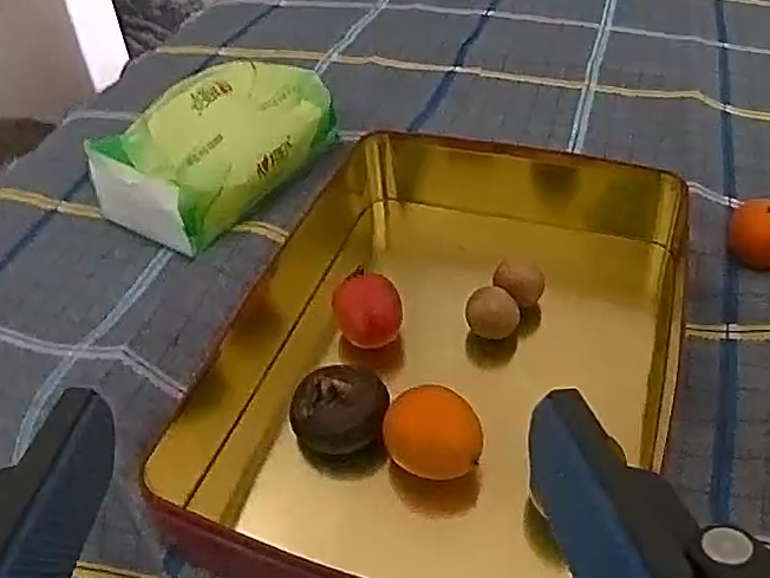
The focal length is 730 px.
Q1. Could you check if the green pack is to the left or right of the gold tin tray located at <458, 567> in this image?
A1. left

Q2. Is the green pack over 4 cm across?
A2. Yes.

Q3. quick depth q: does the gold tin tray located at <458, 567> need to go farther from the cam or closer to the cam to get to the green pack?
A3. farther

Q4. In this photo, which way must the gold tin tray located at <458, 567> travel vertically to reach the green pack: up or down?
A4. up

